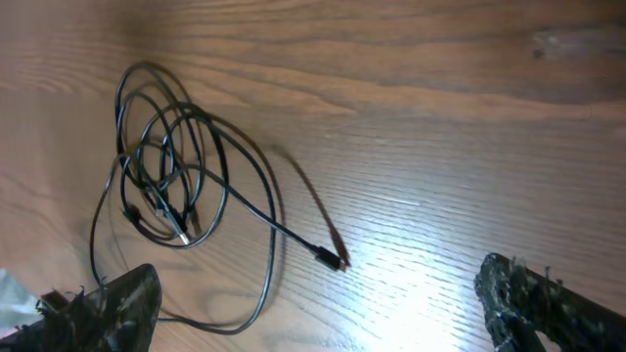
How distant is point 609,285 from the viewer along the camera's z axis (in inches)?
6.44

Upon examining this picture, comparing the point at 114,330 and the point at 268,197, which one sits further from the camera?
the point at 268,197

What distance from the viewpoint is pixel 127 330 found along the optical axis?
83 mm

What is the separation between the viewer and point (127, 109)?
1.269 ft

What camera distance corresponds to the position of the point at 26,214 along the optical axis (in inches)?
25.44

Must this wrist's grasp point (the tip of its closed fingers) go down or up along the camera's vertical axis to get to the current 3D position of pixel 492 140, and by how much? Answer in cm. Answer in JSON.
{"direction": "up", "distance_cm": 5.5}

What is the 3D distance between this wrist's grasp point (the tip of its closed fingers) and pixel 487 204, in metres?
0.14

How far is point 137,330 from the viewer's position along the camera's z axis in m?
0.08

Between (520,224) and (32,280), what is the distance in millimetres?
903

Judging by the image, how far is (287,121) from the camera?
261mm

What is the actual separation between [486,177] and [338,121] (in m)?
0.10

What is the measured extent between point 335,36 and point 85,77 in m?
0.39

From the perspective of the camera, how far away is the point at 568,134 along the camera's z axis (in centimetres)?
16.4

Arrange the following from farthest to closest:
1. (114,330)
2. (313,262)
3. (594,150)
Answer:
(313,262) > (594,150) > (114,330)

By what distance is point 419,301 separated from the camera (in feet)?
0.72

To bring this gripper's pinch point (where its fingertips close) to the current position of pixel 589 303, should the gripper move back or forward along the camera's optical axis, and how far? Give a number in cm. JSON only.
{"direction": "back", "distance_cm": 3.0}

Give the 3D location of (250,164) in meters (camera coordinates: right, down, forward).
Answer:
(-0.054, -0.009, 0.289)

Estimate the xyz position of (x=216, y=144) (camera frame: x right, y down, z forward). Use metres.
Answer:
(-0.091, -0.029, 0.310)

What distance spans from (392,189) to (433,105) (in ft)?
0.20

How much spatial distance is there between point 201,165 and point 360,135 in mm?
178

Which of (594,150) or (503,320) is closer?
(503,320)

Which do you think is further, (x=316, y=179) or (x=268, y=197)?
(x=268, y=197)

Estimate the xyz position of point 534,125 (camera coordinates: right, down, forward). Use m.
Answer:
(0.123, -0.027, 0.172)

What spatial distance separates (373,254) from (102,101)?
402 mm

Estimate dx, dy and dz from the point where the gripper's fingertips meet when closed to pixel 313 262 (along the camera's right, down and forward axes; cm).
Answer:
(0.3, 3.9, 17.1)

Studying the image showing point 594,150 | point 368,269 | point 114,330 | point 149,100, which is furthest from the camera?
point 149,100

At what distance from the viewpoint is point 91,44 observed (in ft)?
1.36
